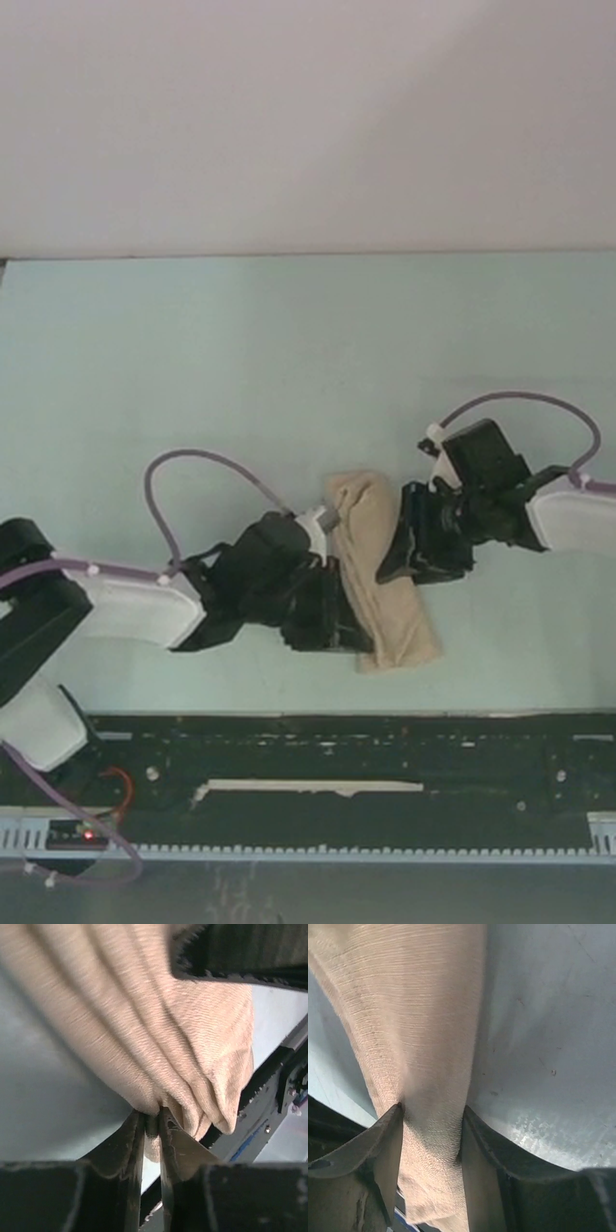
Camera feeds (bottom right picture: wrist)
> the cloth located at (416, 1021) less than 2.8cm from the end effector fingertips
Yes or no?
no
